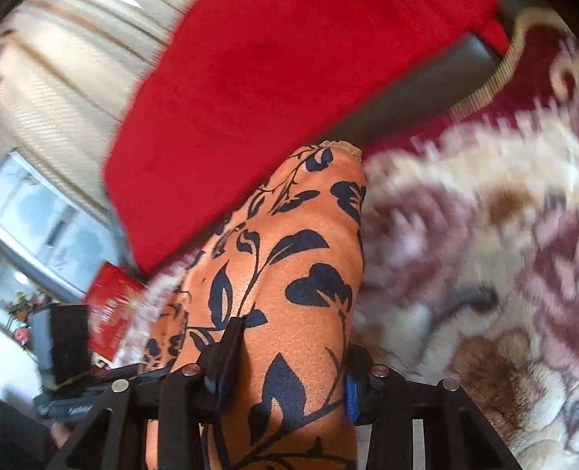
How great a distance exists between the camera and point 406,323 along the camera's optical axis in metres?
0.15

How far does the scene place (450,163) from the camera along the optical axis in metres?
0.20

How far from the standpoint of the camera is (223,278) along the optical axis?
0.13 metres

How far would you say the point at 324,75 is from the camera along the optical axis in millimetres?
300

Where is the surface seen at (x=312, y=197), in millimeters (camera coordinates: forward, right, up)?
(129, 12, 20)

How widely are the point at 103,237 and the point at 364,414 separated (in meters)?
1.63

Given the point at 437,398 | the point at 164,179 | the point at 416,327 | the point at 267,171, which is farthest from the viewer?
the point at 164,179

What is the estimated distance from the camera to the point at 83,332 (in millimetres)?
152

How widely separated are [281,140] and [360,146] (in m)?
0.13

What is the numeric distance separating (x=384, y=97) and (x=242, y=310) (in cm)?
31.4

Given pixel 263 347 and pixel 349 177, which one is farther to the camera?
pixel 349 177

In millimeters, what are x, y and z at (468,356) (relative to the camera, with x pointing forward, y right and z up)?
(103, 108, -69)

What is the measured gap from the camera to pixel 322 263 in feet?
0.33

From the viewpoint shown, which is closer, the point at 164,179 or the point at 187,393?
the point at 187,393

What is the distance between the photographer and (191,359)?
4.20 inches

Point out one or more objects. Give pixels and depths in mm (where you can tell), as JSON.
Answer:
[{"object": "blurred blanket", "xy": [497, 257]}, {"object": "red cloth", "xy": [278, 89], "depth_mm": 345}]

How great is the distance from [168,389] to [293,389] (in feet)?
0.14

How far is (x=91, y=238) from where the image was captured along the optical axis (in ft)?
3.72
